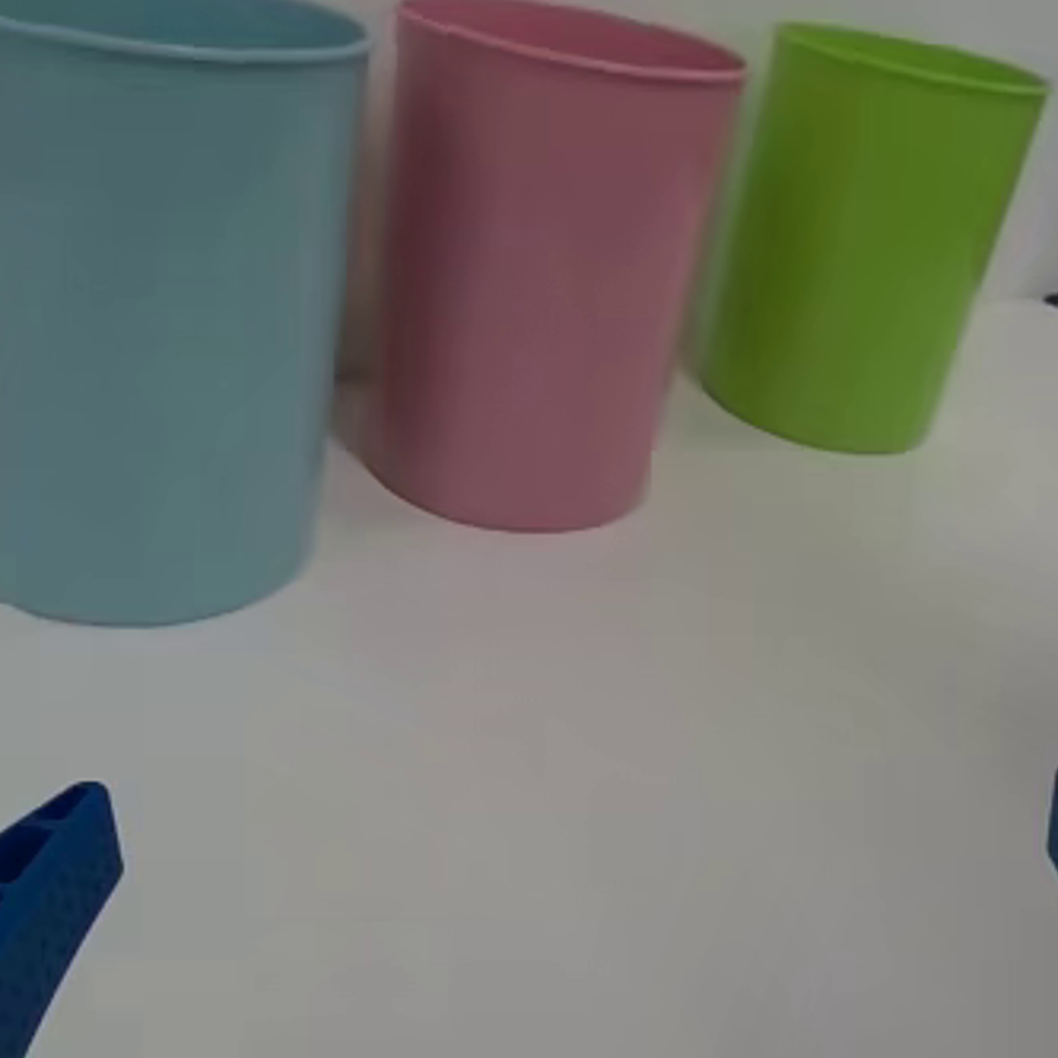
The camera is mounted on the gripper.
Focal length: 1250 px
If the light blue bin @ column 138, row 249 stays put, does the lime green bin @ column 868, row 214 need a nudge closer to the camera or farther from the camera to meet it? Closer
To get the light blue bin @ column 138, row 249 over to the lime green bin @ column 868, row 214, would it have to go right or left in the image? Right
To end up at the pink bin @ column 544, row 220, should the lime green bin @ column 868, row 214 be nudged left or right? Left
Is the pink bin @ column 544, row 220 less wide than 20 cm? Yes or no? Yes
